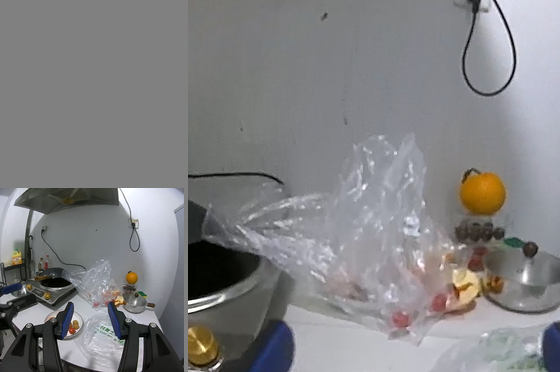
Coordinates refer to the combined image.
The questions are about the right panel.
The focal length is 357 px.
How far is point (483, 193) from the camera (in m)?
0.71
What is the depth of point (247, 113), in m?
0.66
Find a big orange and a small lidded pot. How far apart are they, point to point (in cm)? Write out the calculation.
Big orange: at (483, 193), depth ≈ 70.7 cm
Small lidded pot: at (527, 279), depth ≈ 60.3 cm
Offset across the image ≈ 17.3 cm
Depth offset = 70.7 − 60.3 = 10.4 cm
Straight-line distance = √(offset across the image² + depth offset²) = √(17.3² + 10.4²) = 20.2 cm
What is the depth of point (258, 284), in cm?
45.5
